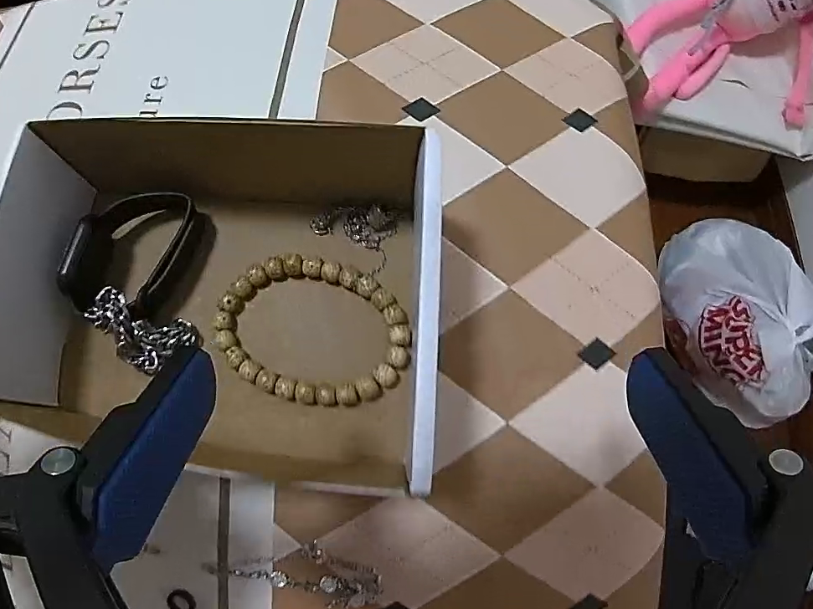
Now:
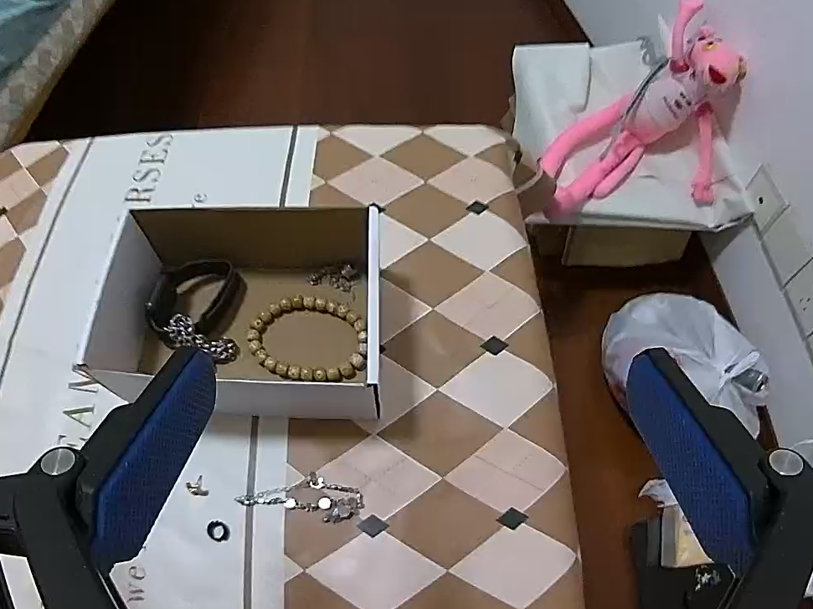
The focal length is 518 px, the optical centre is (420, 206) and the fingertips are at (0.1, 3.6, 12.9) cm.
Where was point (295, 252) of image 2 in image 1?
[297, 180]
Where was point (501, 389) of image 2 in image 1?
[600, 426]
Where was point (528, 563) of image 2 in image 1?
out of view
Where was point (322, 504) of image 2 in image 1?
[325, 584]
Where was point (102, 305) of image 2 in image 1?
out of view
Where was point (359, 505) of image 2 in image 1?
[379, 588]
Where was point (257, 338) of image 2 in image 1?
[229, 326]
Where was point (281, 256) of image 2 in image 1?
[273, 185]
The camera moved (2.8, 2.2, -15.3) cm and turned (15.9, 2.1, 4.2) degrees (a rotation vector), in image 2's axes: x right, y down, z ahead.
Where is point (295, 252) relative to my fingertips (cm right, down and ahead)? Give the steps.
Same point in image 1: (297, 180)
Lens distortion: small
With the camera's turn undone = (297, 180) rotated by (-15.9, -2.1, -4.2) degrees = (277, 337)
Parallax in y = 337 − 252 = 85 px
Pixels from centre = 337 − 206 = 131 px
Depth = (focal length × move down − pixels from centre × move ahead) ÷ parallax = (518 × 2.2 − 131 × (-15.3)) ÷ 85 = (1139.6 − (-2004.3)) ÷ 85 = 3143.9 ÷ 85 = 37.0 cm
Right of the camera ≈ -9.1 cm
Down from the camera ≈ 3.3 cm
Offset = (right, down, depth) − fingertips = (-9.1, 3.3, 37.0) − (0.1, 3.6, 12.9) = (-9.2, -0.3, 24.1) cm
Between the fingers? no
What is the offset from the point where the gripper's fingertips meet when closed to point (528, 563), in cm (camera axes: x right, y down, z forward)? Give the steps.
Same point in image 1: out of view, so can't triangulate
Estimated depth ≈ 25.1 cm
Right of the camera ≈ 6.5 cm
Down from the camera ≈ 21.4 cm
Offset = (right, down, depth) − fingertips = (6.5, 21.4, 25.1) − (0.1, 3.6, 12.9) = (6.4, 17.8, 12.2) cm
Between the fingers? no
